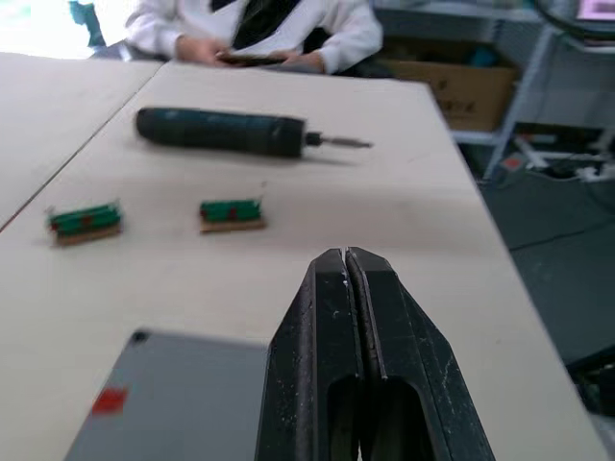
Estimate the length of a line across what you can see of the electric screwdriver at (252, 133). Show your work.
Physical size ≈ 24.3 cm
Opposite edges: (136, 123), (371, 144)
Size in pixels = √((371 − 136)² + (144 − 123)²) = 236 px
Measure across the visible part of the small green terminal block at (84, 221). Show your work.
Physical size ≈ 2.3 cm
Opposite edges: (83, 210), (88, 240)
Size in pixels = √((88 − 83)² + (240 − 210)²) = 30 px
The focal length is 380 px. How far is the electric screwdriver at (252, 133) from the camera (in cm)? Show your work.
Distance from the camera = focal length × physical size ÷ size in pixels = 380 × 24.3 ÷ 236 = 39.1 cm
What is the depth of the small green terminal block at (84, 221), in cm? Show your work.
Distance from the camera = focal length × physical size ÷ size in pixels = 380 × 2.3 ÷ 30 = 29.1 cm
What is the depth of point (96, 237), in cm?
28.4
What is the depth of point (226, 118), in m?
0.377
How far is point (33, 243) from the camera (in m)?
0.278
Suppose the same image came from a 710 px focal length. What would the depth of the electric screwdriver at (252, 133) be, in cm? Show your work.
Distance from the camera = focal length × physical size ÷ size in pixels = 710 × 24.3 ÷ 236 = 73.1 cm
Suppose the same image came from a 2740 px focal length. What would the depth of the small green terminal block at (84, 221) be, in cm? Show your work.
Distance from the camera = focal length × physical size ÷ size in pixels = 2740 × 2.3 ÷ 30 = 210.1 cm
